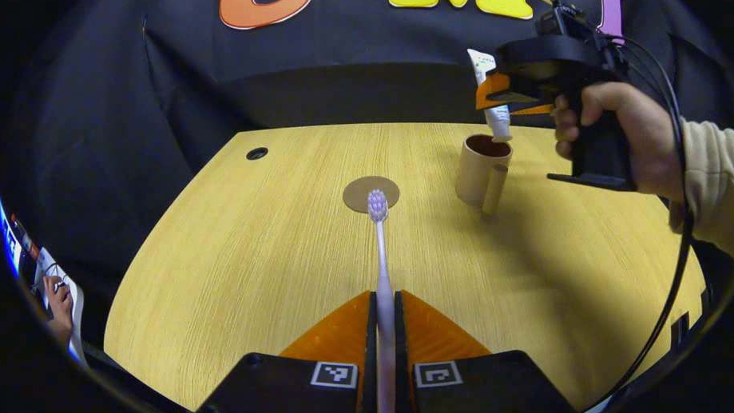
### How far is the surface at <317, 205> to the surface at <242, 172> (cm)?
22.3 centimeters

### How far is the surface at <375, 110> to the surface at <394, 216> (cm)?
35.7 centimeters

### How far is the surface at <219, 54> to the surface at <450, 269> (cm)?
72.6 centimeters

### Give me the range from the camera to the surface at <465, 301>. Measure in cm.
27.0 centimeters

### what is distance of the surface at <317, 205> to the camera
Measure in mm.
414 millimeters

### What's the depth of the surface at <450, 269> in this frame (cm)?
30.7 centimeters

